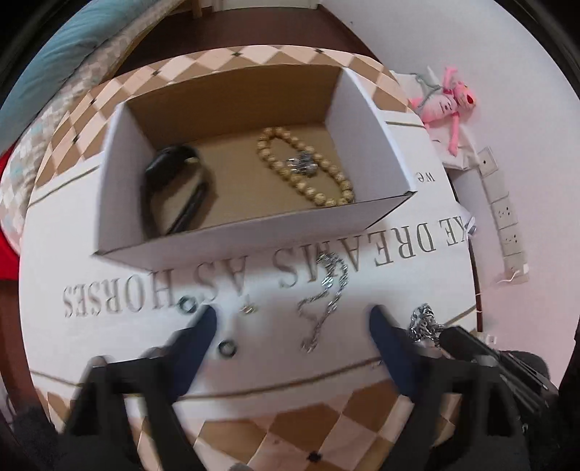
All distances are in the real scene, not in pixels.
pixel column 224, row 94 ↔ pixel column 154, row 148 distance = 3.3 in
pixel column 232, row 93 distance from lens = 5.5 in
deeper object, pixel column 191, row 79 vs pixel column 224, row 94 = Pixel column 224, row 94
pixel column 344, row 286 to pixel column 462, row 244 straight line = 5.9 in
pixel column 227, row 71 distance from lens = 4.6 in
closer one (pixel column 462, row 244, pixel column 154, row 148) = Pixel column 154, row 148
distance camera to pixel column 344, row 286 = 6.5 in
